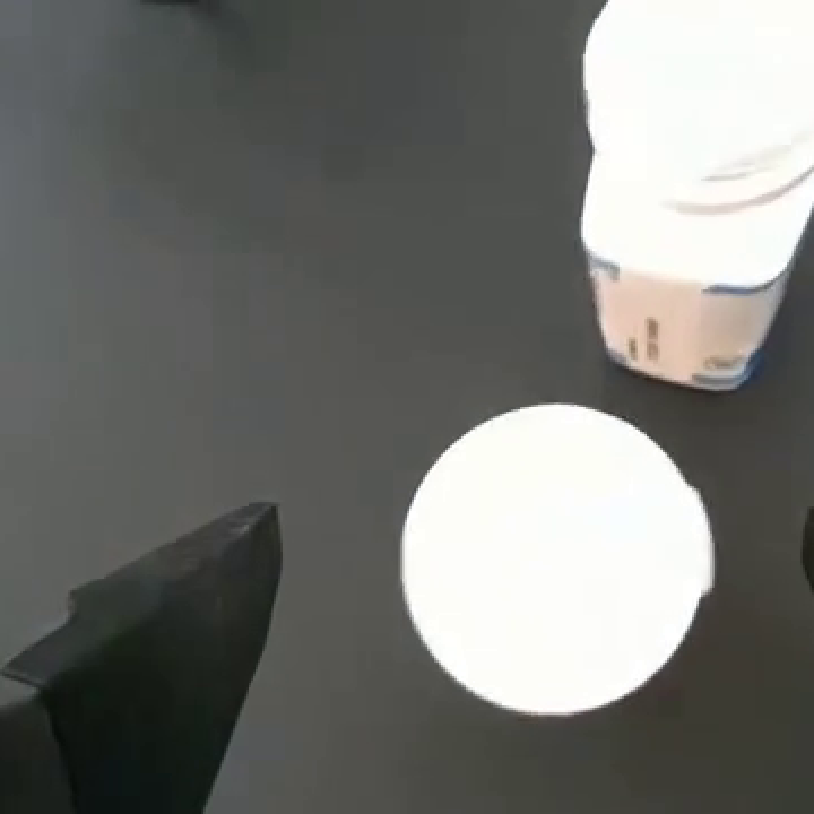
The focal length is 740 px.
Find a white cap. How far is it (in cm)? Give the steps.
Pixel: (559, 534)
Edge pixels: (444, 668), (661, 450)
Apparent size = √((661 − 444)² + (668 − 450)²) = 308 px
True size ≈ 4.5 cm
Distance = focal length × true size ÷ apparent size = 740 × 4.5 ÷ 308 = 10.8 cm
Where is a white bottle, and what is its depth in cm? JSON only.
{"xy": [720, 78], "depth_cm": 10.2}
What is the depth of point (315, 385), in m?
0.201
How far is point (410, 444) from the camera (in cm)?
18.9
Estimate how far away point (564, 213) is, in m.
0.199
